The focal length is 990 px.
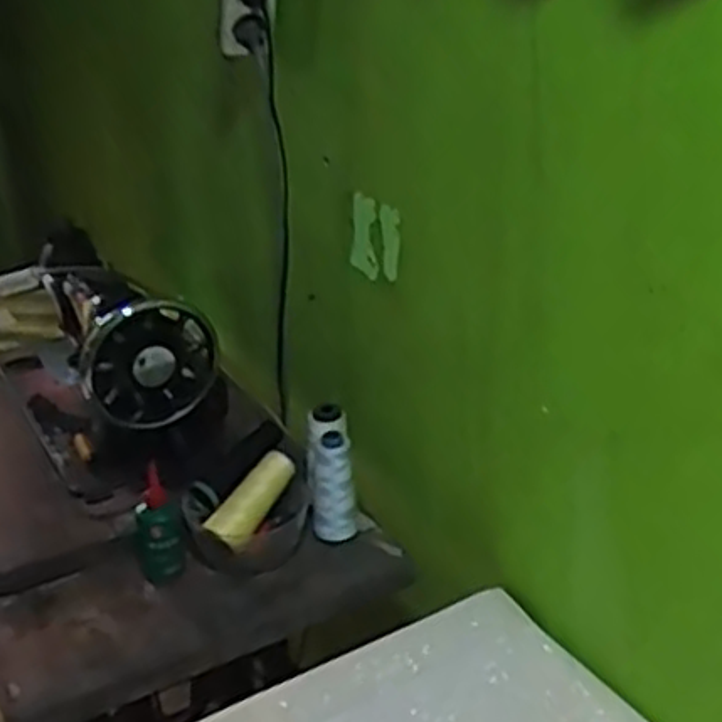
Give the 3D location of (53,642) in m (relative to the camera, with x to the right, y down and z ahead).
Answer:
(-0.276, 0.252, 0.914)

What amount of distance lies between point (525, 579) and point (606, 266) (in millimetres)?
314

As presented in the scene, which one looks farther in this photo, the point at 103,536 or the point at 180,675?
the point at 103,536

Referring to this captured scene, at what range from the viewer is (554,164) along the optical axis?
0.739 metres

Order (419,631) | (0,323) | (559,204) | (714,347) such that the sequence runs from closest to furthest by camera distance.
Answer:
(714,347), (559,204), (419,631), (0,323)

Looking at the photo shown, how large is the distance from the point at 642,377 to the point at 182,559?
1.585ft

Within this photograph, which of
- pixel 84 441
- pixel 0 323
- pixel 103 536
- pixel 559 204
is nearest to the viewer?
pixel 559 204

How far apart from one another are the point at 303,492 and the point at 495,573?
213 mm

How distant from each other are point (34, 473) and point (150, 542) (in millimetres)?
229

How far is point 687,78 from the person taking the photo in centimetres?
60.1

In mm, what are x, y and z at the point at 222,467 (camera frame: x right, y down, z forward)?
(-140, 107, 1021)

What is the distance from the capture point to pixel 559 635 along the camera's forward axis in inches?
33.89

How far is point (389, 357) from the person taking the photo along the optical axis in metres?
1.042

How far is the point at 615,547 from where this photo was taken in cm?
79.3

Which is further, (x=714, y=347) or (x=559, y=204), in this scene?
(x=559, y=204)

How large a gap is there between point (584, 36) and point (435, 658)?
1.697 ft

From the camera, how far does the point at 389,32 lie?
2.874 ft

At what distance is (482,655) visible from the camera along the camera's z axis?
2.795ft

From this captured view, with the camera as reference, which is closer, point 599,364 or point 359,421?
point 599,364

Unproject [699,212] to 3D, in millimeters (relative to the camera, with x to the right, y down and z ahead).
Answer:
(216, -95, 626)

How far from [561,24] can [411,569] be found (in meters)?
0.559

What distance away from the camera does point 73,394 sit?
4.068 feet

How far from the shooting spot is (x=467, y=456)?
95.1cm
